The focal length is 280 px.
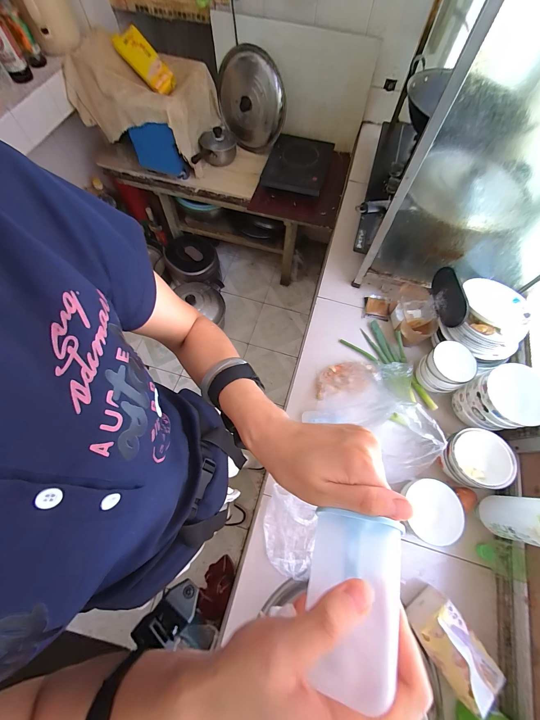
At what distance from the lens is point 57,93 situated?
1.05m

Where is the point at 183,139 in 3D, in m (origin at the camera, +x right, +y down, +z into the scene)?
(-0.357, -0.915, 1.151)

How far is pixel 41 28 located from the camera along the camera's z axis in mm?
987

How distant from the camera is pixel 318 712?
143mm

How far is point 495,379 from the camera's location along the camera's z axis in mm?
623

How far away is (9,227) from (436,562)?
892mm

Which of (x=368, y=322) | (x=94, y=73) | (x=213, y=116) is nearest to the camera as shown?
(x=368, y=322)

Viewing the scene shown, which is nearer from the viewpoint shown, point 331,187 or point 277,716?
point 277,716

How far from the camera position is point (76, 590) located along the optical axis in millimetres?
181

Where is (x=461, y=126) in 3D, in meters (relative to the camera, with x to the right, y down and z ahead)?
(0.321, -0.393, 0.467)

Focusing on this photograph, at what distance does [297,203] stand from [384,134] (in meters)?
0.40

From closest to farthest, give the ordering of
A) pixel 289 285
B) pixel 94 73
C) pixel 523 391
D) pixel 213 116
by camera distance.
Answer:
pixel 523 391 < pixel 94 73 < pixel 213 116 < pixel 289 285

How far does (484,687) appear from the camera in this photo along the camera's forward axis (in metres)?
0.48

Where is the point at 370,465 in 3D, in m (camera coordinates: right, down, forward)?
(0.072, 0.075, 0.199)

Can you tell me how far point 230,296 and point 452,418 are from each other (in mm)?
1300

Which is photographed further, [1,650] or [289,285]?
[289,285]

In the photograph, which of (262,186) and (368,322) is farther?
(262,186)

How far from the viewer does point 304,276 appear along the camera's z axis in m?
1.72

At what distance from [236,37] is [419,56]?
29.87 inches

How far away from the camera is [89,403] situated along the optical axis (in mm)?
185

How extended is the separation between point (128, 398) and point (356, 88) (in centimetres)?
145.1

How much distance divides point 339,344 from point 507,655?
725mm

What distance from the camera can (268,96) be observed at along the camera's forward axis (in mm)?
1181
